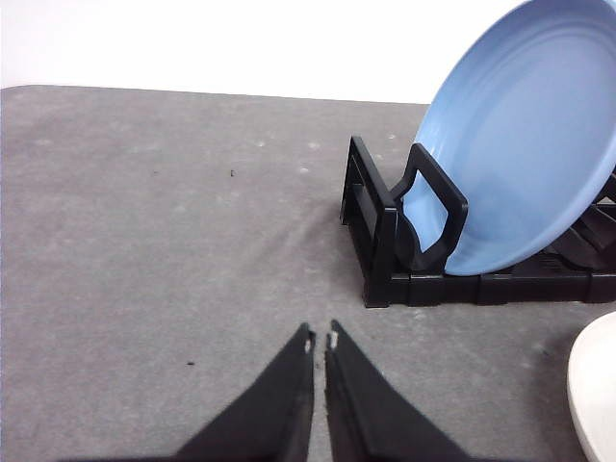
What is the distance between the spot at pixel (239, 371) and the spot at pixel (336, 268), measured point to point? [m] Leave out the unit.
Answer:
0.118
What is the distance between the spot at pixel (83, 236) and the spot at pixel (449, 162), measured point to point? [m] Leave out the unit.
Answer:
0.307
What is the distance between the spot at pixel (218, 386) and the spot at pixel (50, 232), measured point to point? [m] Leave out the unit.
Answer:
0.210
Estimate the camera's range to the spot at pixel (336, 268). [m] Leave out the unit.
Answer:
0.339
